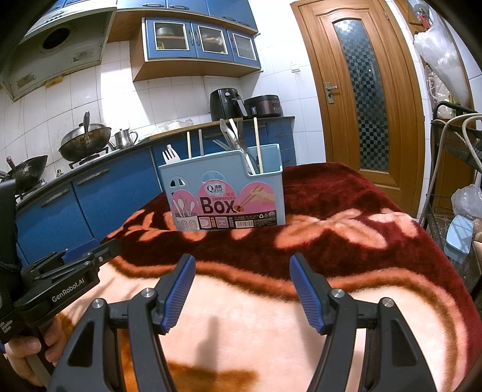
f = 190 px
which is deeper the light blue utensil box @ (211, 192) or the white plastic fork -> The white plastic fork is farther.
check: width of the light blue utensil box @ (211, 192) < 50 mm? (yes/no) -> No.
